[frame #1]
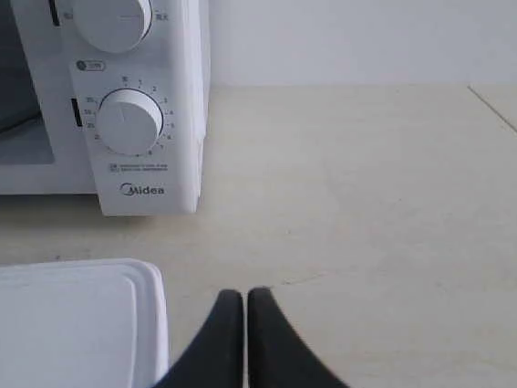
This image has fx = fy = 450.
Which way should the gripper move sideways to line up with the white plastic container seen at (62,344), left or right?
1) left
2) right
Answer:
1) left
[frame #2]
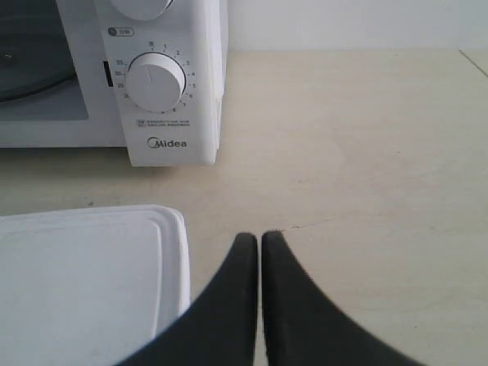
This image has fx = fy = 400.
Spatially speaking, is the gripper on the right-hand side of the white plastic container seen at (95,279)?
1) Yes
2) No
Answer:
1) Yes
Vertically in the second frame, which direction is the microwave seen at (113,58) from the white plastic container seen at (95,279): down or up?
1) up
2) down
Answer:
1) up
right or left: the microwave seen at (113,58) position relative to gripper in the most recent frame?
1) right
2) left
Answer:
2) left
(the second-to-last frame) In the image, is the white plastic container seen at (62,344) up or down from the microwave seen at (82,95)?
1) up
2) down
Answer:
2) down
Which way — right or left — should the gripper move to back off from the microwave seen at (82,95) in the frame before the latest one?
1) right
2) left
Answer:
1) right
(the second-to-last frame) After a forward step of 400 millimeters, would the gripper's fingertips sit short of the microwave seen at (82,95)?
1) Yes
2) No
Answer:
2) No
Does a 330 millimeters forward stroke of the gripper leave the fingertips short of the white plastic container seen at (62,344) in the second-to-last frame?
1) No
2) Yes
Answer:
1) No
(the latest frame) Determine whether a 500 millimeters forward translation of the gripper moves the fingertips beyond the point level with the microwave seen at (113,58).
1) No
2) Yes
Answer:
2) Yes
